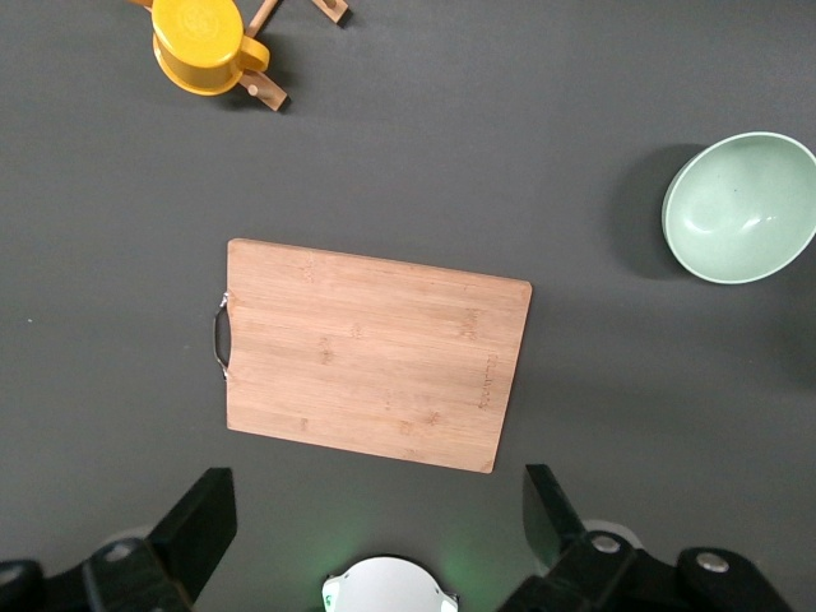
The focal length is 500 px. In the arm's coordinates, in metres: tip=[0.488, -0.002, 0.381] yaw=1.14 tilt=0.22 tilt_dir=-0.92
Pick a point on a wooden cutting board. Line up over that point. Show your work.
Wooden cutting board: pixel (370, 356)
Spot straight below the gripper: (439, 268)
Error right in the picture ≈ -0.078 m
Error up in the picture ≈ -0.101 m
Picture right, in the arm's axes = (cos(yaw), sin(yaw)) = (cos(1.14), sin(1.14)) = (0.418, 0.909)
Picture up, in the arm's axes = (-sin(yaw), cos(yaw)) = (-0.909, 0.418)
Move = error right * picture right + error up * picture up = -0.078 * (0.418, 0.909) + (-0.101) * (-0.909, 0.418) = (0.059, -0.113) m
New position = tip + move = (0.488, -0.002) + (0.059, -0.113) = (0.547, -0.115) m
Length of the move = sqrt(0.059^2 + (-0.113)^2) = 0.127 m
Lined up before moving (within 0.02 m)? 0.127 >= 0.02, so no
